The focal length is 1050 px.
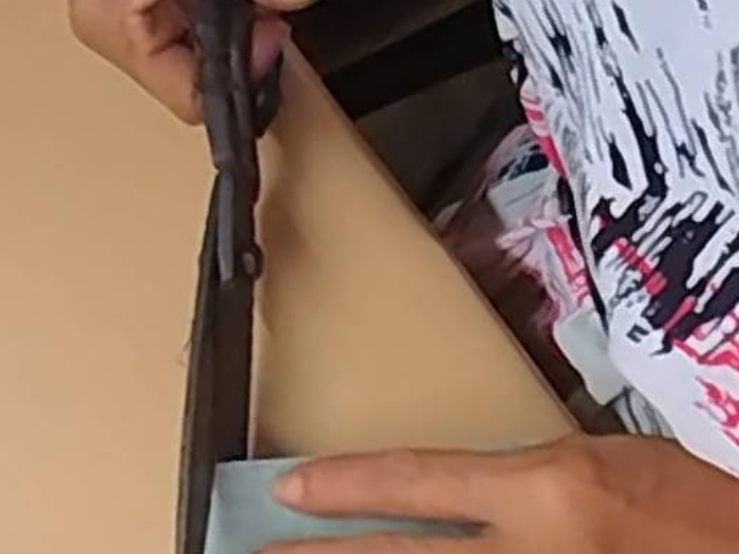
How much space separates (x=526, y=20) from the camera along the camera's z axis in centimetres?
25.2

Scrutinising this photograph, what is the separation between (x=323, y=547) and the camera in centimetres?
26.1

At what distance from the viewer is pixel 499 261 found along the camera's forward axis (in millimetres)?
376

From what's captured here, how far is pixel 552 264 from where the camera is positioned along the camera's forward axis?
359 millimetres

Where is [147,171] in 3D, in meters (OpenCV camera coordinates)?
(-0.092, -0.044, 0.433)

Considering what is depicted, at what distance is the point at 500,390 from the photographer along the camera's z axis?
302 millimetres

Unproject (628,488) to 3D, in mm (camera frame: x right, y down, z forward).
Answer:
(58, 47, 240)

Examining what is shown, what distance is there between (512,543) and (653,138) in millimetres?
95

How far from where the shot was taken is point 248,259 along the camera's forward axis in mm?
299

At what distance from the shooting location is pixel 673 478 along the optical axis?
245 mm

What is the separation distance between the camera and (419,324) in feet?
1.036

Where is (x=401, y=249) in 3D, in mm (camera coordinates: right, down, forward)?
(10, -9, 325)

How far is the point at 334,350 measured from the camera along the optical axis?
0.316m
